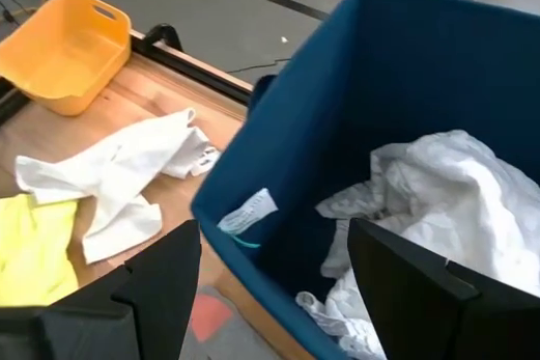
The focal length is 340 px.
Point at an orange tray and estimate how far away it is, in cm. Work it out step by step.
Position in the image: (63, 50)
Edges: (30, 18), (108, 83)
Size in pixels = √((108 − 30)² + (83 − 18)²) = 102 px
Physical size ≈ 17.6 cm
Distance from the camera = focal length × physical size ÷ size in pixels = 340 × 17.6 ÷ 102 = 58.7 cm
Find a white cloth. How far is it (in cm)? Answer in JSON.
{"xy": [433, 211], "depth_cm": 29.9}
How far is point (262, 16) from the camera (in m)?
1.930
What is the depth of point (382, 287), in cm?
8.3
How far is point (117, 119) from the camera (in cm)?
57.7
